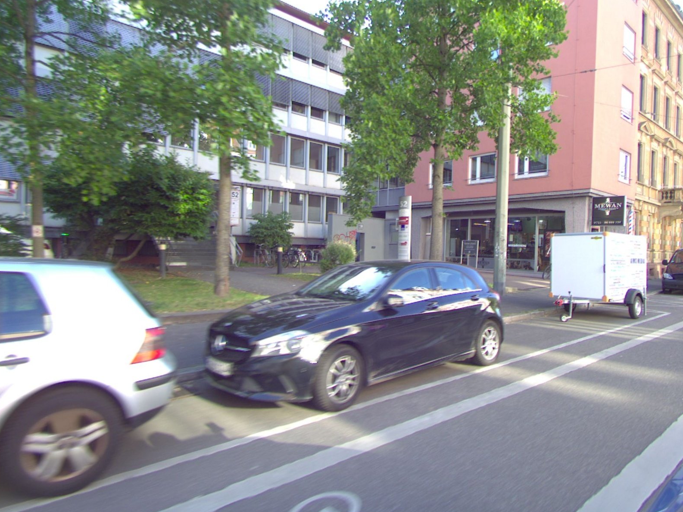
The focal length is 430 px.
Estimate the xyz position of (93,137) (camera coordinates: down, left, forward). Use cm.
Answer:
(-260, 562, 984)

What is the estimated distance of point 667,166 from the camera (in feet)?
85.6

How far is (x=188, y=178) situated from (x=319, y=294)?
408 inches

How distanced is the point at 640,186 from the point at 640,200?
2.42ft

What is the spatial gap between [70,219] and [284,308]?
14.8 m

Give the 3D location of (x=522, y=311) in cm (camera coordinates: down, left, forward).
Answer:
(131, -440, 1028)

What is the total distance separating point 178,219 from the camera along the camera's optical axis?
14222 mm

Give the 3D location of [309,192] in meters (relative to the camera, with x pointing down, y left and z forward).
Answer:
(-3.96, 2.07, 27.55)

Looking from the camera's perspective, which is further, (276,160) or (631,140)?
(276,160)

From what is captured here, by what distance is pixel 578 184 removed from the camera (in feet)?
61.3

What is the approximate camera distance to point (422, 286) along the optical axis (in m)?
5.31

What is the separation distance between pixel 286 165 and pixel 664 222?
77.5 feet

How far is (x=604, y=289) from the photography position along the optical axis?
32.2ft

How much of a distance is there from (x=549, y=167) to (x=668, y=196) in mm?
11274

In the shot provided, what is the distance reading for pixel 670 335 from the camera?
26.0ft

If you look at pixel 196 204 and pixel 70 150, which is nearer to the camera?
pixel 70 150

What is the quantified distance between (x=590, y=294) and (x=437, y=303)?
22.7ft

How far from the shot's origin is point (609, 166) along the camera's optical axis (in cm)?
1923

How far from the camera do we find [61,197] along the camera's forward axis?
582 inches

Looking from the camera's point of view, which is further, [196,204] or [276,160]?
[276,160]

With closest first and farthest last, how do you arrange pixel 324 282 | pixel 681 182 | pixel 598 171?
1. pixel 324 282
2. pixel 598 171
3. pixel 681 182

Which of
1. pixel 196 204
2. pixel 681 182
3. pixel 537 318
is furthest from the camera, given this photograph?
pixel 681 182

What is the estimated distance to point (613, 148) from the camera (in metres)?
19.4
